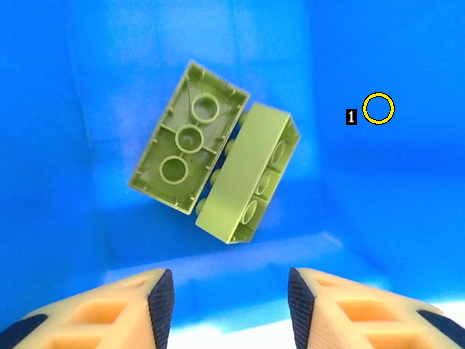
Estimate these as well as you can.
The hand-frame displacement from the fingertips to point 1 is 0.060m to the right, 0.046m up and 0.047m forward.
